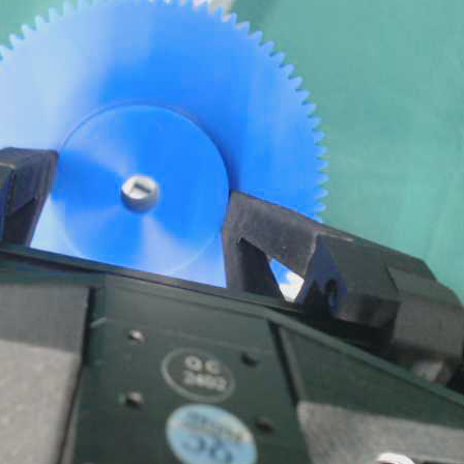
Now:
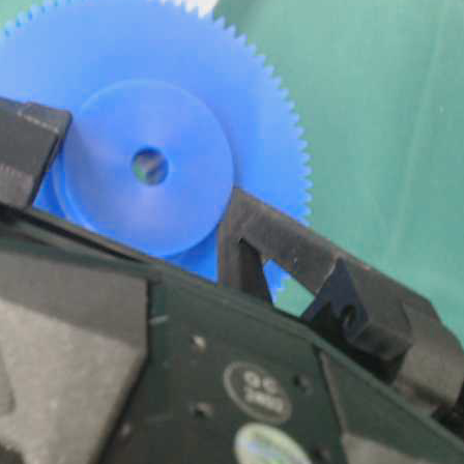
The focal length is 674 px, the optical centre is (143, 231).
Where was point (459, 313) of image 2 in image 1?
[460, 178]
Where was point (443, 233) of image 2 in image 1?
[461, 105]
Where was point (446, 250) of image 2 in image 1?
[461, 120]
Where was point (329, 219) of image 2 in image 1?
[358, 84]
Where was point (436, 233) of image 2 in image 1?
[454, 104]
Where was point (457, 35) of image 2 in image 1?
out of view
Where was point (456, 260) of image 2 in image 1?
out of view
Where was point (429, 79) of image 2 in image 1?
out of view
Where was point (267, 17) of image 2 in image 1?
out of view
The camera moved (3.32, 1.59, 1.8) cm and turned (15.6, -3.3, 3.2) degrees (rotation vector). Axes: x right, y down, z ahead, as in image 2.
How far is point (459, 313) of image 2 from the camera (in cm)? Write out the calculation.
Same point in image 1: (460, 178)
Lens distortion: small
Corrected for the turn = (460, 178) rotated by (-15.6, 3.3, -3.2) degrees = (515, 345)
Shift in x = 515 - 459 = 56 px
Pixels from centre = 515 - 143 = 372 px
Depth = (focal length * move right - pixels from centre * move ahead) / shift = (674 * 3.32 - 372 * 1.8) / 56 = (2237.68 - 669.6) / 56 = 1568.08 / 56 = 28.0 cm
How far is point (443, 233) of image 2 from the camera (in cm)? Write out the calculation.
Same point in image 1: (461, 105)
Lens distortion: small
Corrected for the turn = (461, 105) rotated by (-15.6, 3.3, -3.2) degrees = (501, 270)
Shift in x = 501 - 443 = 58 px
Pixels from centre = 501 - 143 = 358 px
Depth = (focal length * move right - pixels from centre * move ahead) / shift = (674 * 3.32 - 358 * 1.8) / 58 = (2237.68 - 644.4) / 58 = 1593.28 / 58 = 27.5 cm
